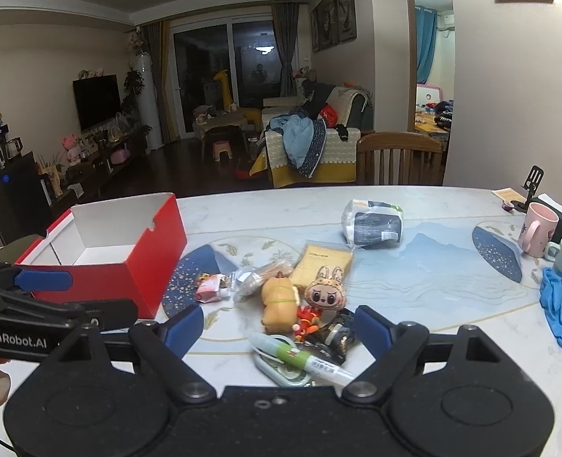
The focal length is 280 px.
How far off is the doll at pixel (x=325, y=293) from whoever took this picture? 339mm
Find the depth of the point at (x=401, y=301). 378mm
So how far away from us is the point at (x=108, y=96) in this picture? 3197mm
